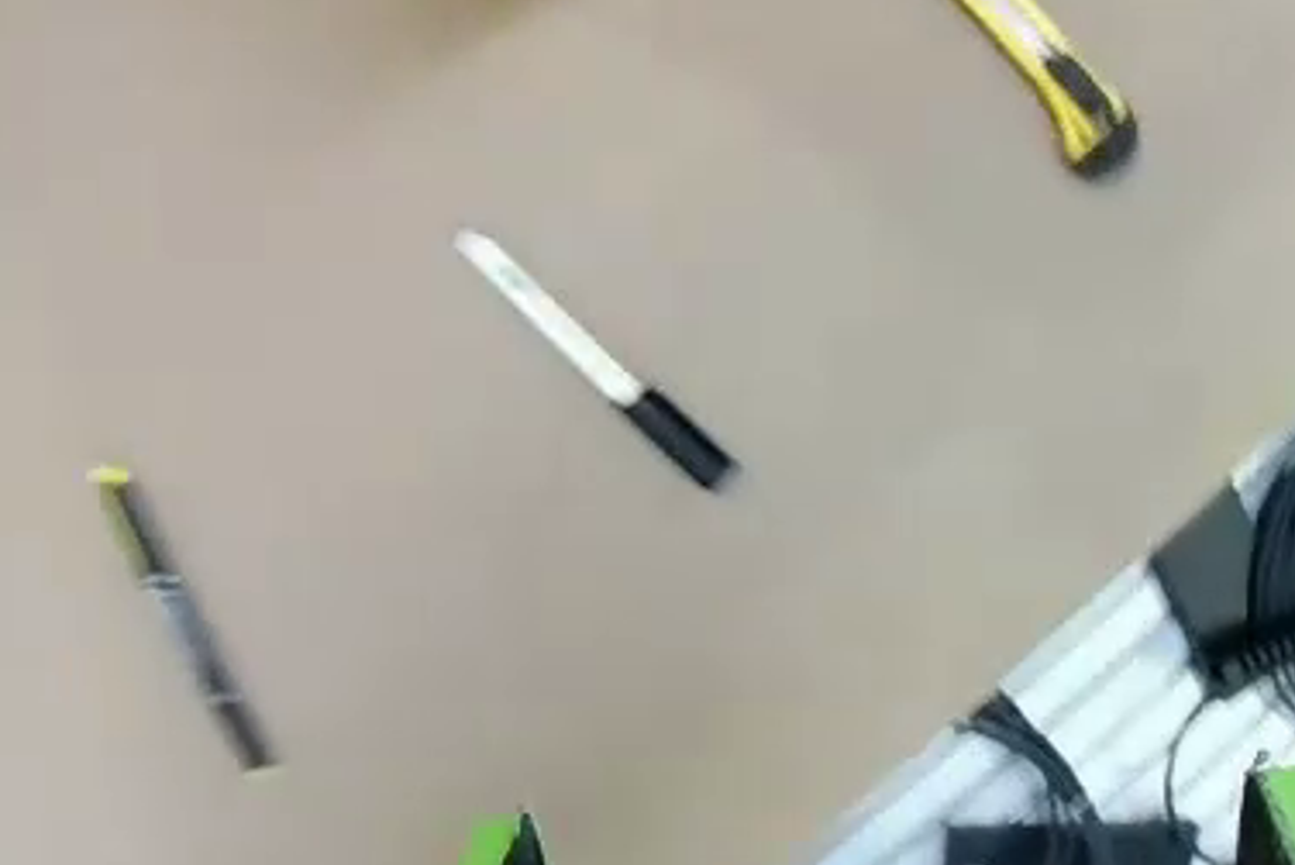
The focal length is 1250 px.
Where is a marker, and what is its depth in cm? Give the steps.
Location: (645, 408)
Edge pixels: (460, 231), (726, 482)
Apparent size = sqrt((726 - 460)**2 + (482 - 231)**2) = 366 px
Actual size ~ 13.9 cm
Depth = focal length * actual size / apparent size = 1250 * 13.9 / 366 = 47.5 cm
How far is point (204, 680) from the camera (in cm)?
43.6
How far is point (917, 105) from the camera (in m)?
0.492
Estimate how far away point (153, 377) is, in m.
0.435
